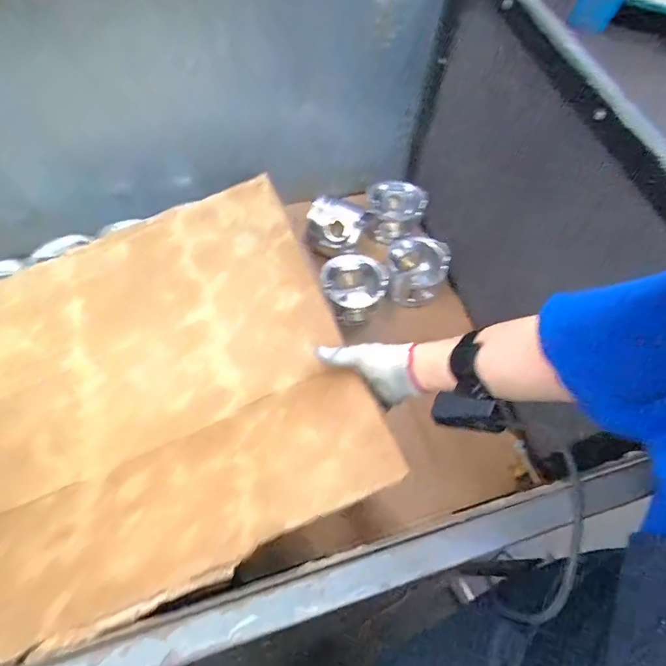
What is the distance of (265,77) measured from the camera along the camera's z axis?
1076 mm

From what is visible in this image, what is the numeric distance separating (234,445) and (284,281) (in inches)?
10.52

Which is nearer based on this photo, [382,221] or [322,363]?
[322,363]

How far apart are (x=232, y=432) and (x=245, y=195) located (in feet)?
1.300

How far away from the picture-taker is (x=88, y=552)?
46.6cm

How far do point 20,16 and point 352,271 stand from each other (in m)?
0.568

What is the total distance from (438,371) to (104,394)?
459mm

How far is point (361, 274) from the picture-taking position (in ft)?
2.643

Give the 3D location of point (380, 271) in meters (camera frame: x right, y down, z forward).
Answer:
(0.085, -0.110, 0.800)

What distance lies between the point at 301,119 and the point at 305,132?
1.72 inches

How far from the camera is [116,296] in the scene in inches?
26.87

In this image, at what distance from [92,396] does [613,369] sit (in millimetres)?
624

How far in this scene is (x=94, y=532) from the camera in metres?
0.484

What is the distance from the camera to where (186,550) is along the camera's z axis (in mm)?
442

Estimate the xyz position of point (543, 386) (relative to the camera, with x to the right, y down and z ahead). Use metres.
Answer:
(0.193, 0.049, 0.411)

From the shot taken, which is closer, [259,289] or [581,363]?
[581,363]

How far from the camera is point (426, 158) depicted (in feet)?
3.684

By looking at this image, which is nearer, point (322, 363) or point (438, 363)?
point (438, 363)

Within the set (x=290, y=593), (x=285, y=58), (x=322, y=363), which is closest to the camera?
(x=290, y=593)

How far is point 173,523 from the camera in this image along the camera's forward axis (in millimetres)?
472

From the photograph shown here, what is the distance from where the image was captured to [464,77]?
0.746 m

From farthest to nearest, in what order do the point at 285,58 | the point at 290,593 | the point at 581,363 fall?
the point at 285,58
the point at 581,363
the point at 290,593

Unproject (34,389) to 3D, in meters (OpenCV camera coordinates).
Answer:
(-0.425, 0.080, 0.634)
